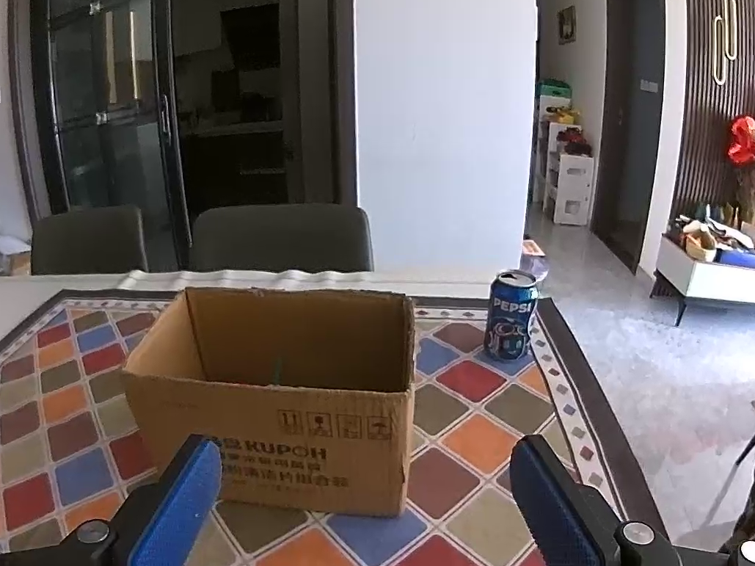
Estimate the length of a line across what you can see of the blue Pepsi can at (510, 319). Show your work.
Physical span ~ 11.8 cm
Opposite edges: (506, 359), (517, 270)
Span in the image = sqrt((517 - 506)**2 + (359 - 270)**2) = 90 px
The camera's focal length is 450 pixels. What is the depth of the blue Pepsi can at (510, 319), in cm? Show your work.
Distance = focal length * physical span / span in the image = 450 * 11.8 / 90 = 59.0 cm
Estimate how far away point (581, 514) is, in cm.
8.1
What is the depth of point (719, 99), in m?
1.719
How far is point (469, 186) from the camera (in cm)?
149.5
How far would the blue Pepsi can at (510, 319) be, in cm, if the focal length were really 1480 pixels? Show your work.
Distance = focal length * physical span / span in the image = 1480 * 11.8 / 90 = 194.0 cm
